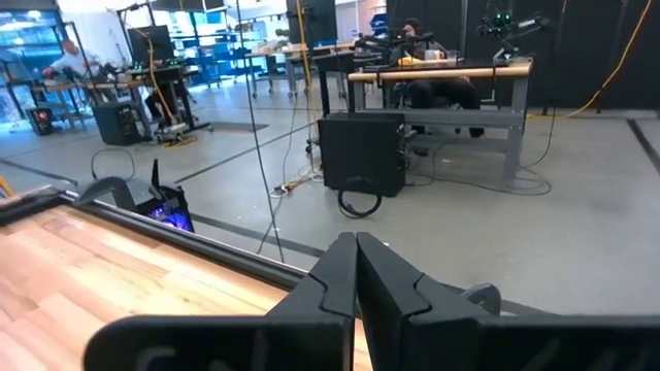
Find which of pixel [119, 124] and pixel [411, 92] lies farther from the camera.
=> pixel [119, 124]
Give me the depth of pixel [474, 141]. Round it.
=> 2.9 meters
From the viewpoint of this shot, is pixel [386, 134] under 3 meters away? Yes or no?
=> yes
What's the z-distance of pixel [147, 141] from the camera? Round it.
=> 4.7 meters
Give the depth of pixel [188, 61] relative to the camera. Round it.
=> 4.7 meters
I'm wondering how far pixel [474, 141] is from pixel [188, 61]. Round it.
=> 4.0 meters
